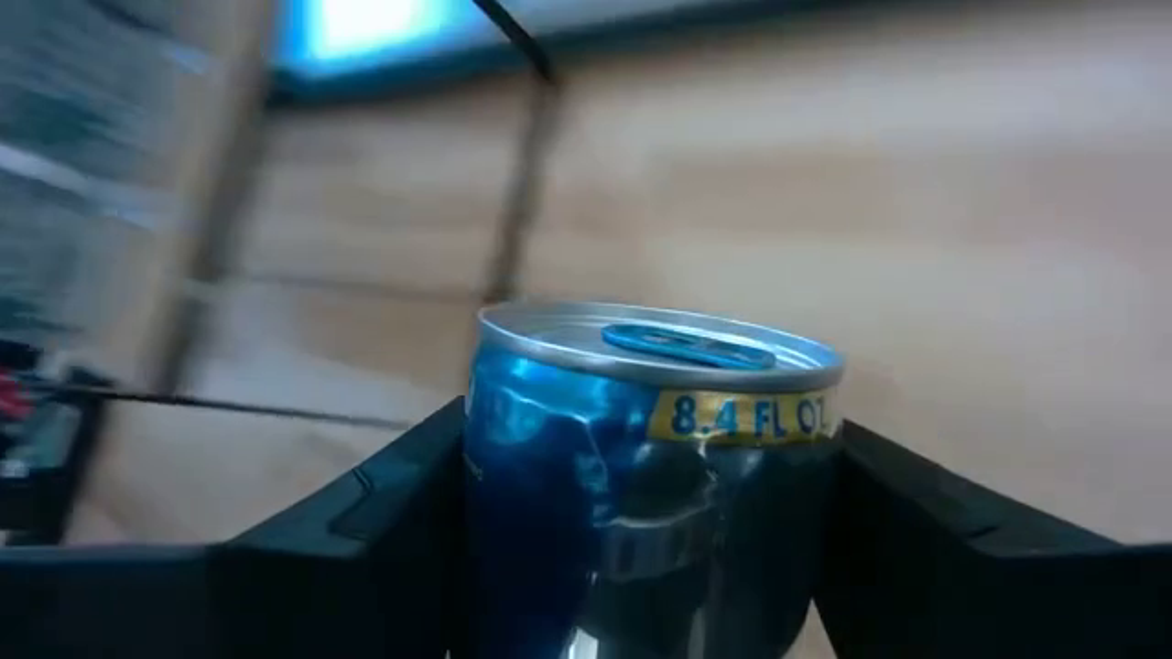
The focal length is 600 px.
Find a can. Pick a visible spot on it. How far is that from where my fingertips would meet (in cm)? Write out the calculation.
Where the fingertips would meet: at (641, 428), depth ~ 10.9 cm
Can: at (652, 447), depth ~ 6.7 cm
Forward = object depth - fingertip depth = 6.7 - 10.9 = -4.2 cm
Right of the fingertips ~ -0.3 cm
Down from the fingertips ~ -0.5 cm
Total distance = sqrt(forward**2 + right**2 + down**2) = sqrt((-4.2)**2 + (-0.3)**2 + (-0.5)**2) = 4.2 cm
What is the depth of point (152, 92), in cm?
20.8
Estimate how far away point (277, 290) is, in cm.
43.7
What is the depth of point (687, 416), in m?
0.067
